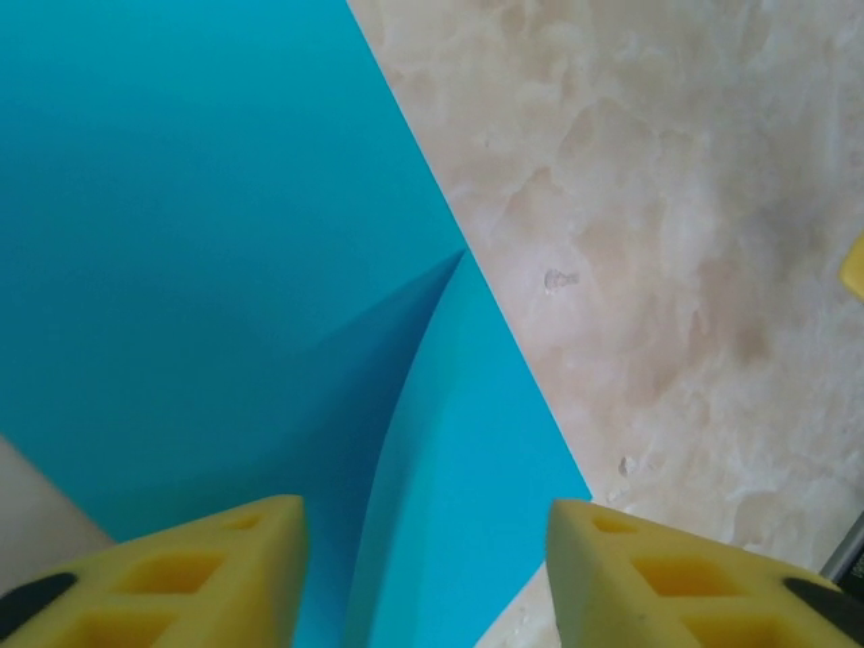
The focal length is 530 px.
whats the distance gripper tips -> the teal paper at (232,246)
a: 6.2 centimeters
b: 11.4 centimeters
a
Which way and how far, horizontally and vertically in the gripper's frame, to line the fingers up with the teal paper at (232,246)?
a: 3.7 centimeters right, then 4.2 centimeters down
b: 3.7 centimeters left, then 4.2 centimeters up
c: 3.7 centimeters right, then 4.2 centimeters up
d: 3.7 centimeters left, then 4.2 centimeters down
b
